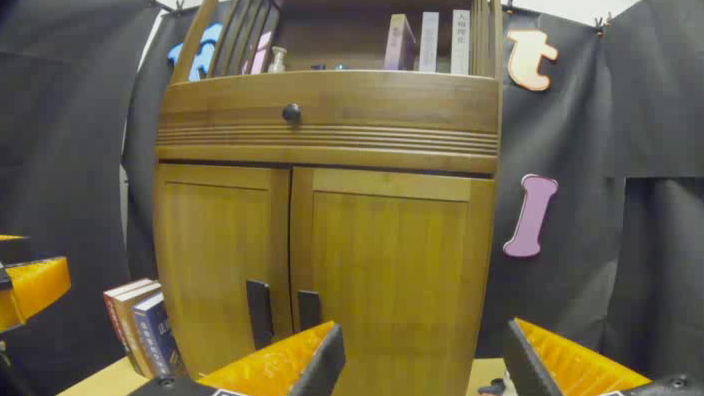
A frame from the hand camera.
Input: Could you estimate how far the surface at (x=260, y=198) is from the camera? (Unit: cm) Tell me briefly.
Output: I'd estimate 46.9 centimetres.
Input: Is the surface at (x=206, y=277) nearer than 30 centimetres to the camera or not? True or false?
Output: False
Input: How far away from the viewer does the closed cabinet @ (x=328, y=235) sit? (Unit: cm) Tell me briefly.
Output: Its depth is about 44.8 centimetres.
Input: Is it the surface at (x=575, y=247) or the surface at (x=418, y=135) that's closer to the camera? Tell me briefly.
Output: The surface at (x=418, y=135) is closest.
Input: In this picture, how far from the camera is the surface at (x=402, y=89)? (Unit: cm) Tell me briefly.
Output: I'd say 41.9 centimetres.
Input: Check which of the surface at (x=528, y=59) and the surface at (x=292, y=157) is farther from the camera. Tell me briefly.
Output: That would be the surface at (x=528, y=59).
